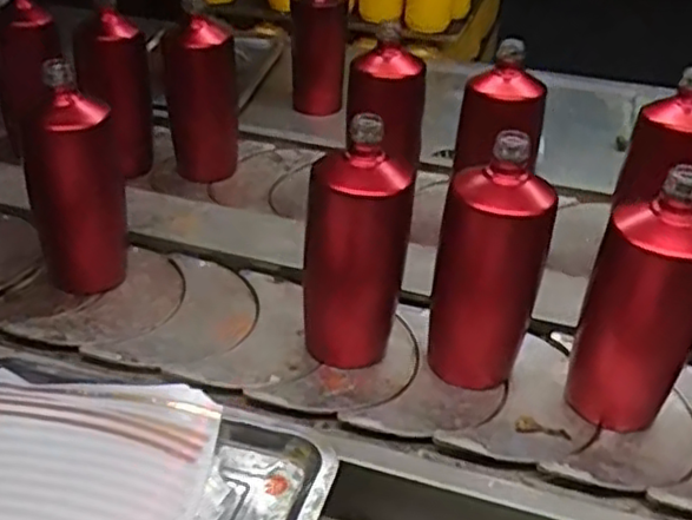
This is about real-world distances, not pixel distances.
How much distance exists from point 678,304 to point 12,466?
0.48 m

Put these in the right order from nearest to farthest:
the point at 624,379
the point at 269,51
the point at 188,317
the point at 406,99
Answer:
the point at 624,379 < the point at 188,317 < the point at 406,99 < the point at 269,51

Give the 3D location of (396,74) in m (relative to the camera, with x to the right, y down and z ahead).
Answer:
(0.051, -0.187, 0.789)

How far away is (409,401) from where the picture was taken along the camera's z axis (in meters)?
0.62

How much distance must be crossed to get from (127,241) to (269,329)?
7.74 inches

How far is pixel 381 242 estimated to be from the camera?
599mm

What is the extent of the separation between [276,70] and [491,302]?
2.777 ft

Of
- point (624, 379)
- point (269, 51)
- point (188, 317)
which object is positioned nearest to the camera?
point (624, 379)

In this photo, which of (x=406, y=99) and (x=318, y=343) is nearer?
(x=318, y=343)

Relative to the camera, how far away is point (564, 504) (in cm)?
54.6

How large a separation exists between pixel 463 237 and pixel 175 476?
27.3cm

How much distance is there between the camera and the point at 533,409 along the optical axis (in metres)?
0.62

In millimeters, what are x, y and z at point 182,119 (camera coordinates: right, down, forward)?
(-198, -170, 926)

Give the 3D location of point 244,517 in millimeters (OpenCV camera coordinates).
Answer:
(-64, 162, 473)

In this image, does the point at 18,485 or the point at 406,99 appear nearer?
the point at 18,485

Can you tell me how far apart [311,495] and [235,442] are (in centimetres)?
8.4

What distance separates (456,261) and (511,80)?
0.26 meters

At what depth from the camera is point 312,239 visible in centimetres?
60.5

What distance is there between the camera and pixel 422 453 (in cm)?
56.8

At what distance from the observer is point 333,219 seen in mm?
583

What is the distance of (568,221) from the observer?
89.6 centimetres

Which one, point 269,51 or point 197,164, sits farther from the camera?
point 269,51

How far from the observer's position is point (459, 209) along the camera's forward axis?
0.58 metres
